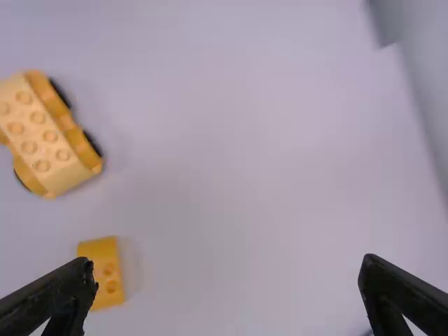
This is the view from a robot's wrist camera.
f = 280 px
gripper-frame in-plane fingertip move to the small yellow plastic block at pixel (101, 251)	Left: 4in, down: 4in
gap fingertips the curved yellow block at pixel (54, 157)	7in
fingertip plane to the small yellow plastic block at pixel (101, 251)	4in
